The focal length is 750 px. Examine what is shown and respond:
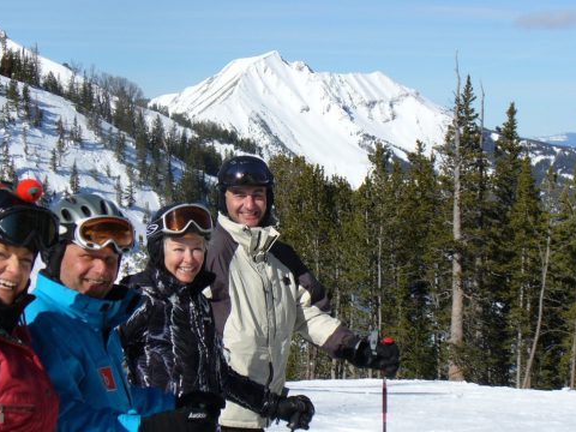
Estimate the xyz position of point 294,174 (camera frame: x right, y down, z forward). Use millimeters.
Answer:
(341, -2169, 39380)

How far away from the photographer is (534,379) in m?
33.4

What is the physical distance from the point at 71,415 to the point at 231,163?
2.31 meters

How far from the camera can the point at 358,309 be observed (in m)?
32.9

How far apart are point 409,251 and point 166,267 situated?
1246 inches

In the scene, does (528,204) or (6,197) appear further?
(528,204)

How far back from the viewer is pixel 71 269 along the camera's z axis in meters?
2.68

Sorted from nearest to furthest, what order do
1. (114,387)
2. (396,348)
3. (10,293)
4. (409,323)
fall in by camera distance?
1. (10,293)
2. (114,387)
3. (396,348)
4. (409,323)

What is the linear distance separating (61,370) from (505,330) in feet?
101

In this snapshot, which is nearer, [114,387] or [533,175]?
[114,387]

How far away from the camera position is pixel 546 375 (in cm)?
3307

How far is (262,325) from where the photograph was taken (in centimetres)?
400

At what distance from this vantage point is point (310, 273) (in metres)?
4.51

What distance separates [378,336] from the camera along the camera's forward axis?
14.9ft

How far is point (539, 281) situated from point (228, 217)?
100ft

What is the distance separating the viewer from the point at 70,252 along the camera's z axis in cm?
269

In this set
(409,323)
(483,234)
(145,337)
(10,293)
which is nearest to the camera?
(10,293)

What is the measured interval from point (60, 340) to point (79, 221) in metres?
0.50

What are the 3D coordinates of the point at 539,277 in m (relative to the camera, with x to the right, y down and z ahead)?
(10.50, 2.58, 31.78)

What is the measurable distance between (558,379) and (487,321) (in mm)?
4939

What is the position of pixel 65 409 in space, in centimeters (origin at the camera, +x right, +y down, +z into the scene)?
(-69, 60, 230)

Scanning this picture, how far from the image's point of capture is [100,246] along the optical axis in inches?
106

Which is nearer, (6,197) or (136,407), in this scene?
(6,197)
